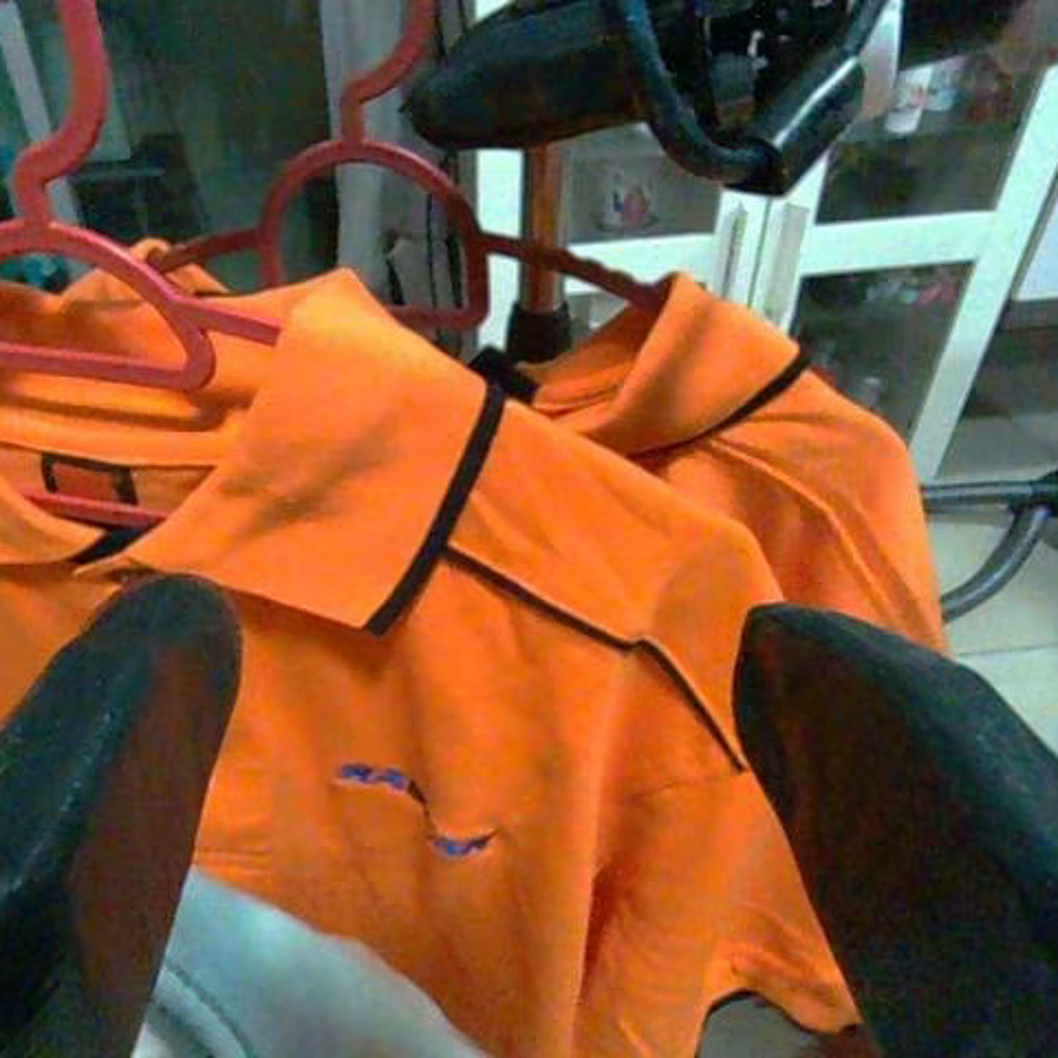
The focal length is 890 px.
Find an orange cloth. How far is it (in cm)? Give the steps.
Position in the image: (812, 472)
Opposite edges: (603, 329), (935, 580)
Size in the image = sqrt((935 - 603)^2 + (580 - 329)^2) = 416 px
Actual size ≈ 13.2 cm
Distance = focal length * actual size / size in the image = 890 * 13.2 / 416 = 28.2 cm
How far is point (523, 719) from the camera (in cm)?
25.0
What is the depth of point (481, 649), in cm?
24.4
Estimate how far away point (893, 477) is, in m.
0.274
